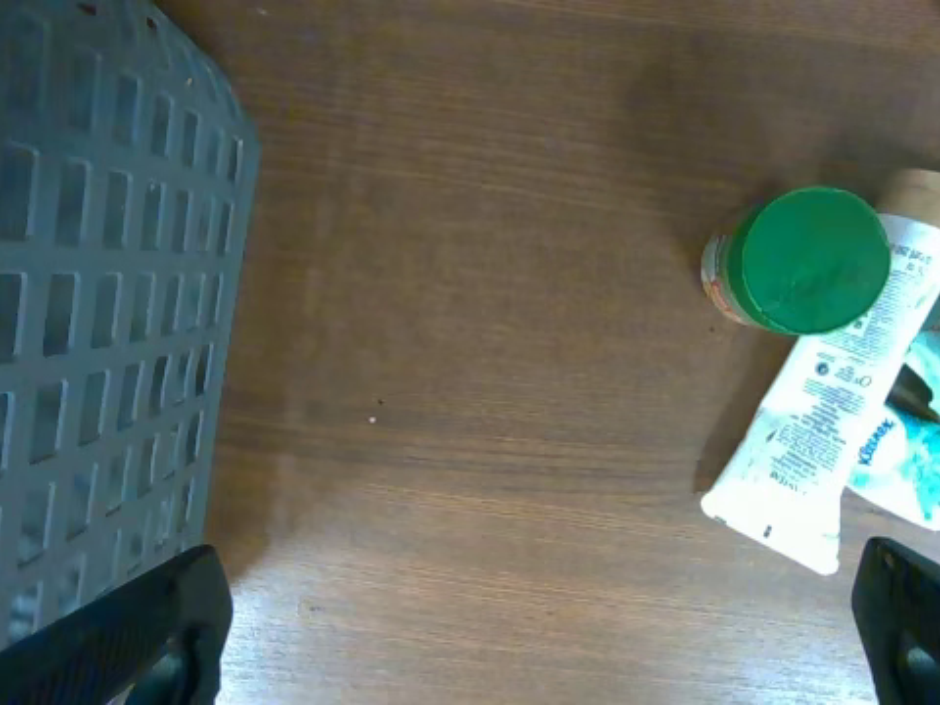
**Question:** Lateral shift needed to align the end effector with the green-lidded jar (millimetres)? Reply in plain English.
**Answer:** Roughly 108 mm to the right.

**Question:** how far the grey basket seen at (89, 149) from gripper fingers
In millimetres, please. Reply in plain English.
**Answer:** Close to 209 mm.

**Question:** Along the approach direction, how far is the green-lidded jar past the fingertips (millimetres)? Reply in plain English.
**Answer:** Around 195 mm forward.

